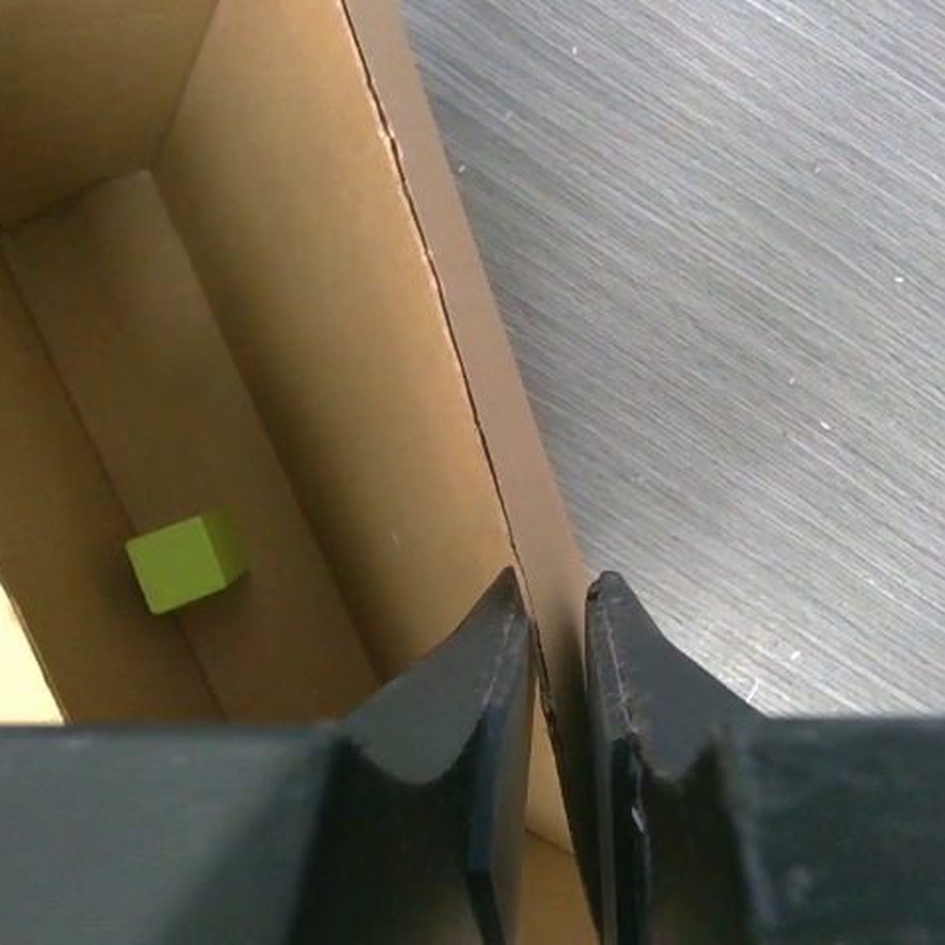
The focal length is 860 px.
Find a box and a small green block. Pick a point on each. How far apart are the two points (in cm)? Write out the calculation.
Box: at (146, 325), depth ≈ 30.2 cm
Small green block: at (188, 556), depth ≈ 28.2 cm
Gap in the image plane ≈ 8.4 cm
Depth gap = 30.2 - 28.2 = 2.0 cm
Straight-line distance = √(gap in the image plane² + depth gap²) = √(8.4² + 2.0²) = 8.6 cm
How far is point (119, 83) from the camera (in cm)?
24.5
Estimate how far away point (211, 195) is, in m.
0.265
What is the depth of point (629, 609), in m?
0.119
